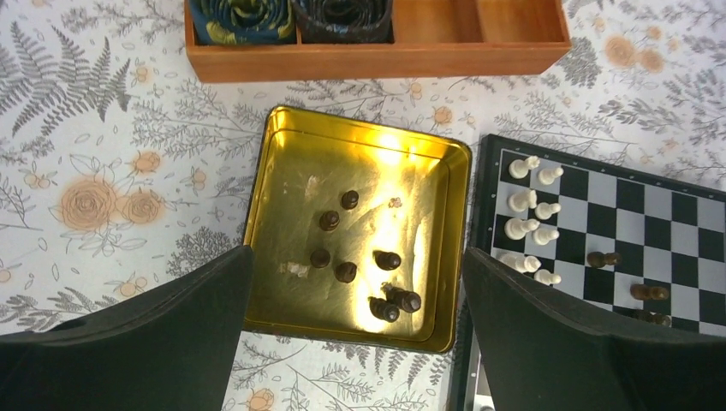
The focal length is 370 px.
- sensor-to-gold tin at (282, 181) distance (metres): 0.322
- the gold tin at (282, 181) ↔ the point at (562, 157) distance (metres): 0.270
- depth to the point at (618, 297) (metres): 0.344
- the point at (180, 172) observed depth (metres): 0.314
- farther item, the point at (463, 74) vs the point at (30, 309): point at (463, 74)
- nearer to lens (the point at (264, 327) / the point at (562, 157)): point at (264, 327)
